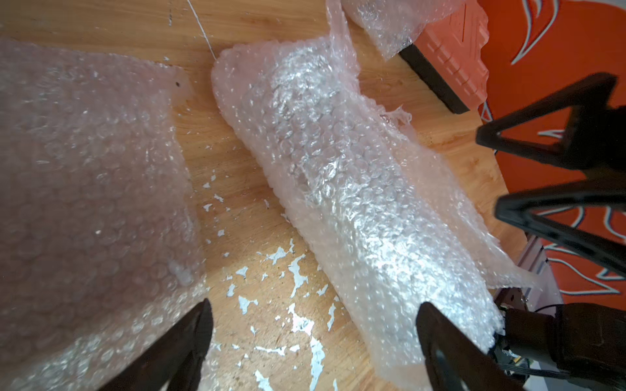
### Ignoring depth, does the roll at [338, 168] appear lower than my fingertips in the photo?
No.

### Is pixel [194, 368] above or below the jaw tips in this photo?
In the photo, pixel [194, 368] is below the jaw tips.

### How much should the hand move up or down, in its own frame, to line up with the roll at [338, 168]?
Move the gripper 3.4 centimeters up.

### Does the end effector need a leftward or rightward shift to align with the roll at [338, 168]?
I'd say right.

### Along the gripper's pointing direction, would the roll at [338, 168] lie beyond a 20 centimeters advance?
no

